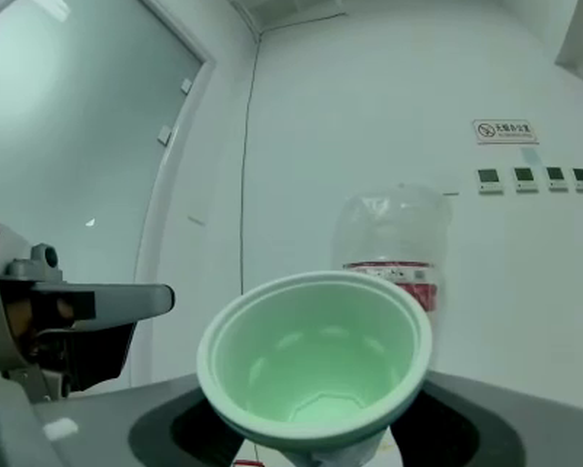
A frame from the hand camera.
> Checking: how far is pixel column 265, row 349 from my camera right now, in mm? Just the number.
80
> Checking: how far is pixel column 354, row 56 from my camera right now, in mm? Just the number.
1009
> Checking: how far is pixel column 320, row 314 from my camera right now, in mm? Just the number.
86
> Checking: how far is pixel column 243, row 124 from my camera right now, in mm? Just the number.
1166
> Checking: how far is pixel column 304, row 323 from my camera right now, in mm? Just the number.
86
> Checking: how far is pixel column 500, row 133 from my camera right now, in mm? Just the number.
581
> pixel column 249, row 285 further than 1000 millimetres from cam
no
